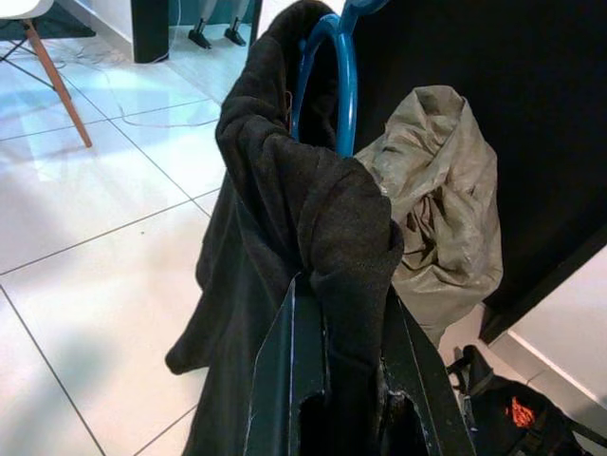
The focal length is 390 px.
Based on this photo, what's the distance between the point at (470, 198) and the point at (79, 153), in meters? 1.15 meters
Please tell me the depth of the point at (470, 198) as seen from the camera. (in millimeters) 823 millimeters
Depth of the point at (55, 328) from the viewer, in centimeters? 84 centimeters
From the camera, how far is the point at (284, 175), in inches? 4 inches
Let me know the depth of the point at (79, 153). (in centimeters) 122 centimeters
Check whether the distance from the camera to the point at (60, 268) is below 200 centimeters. yes
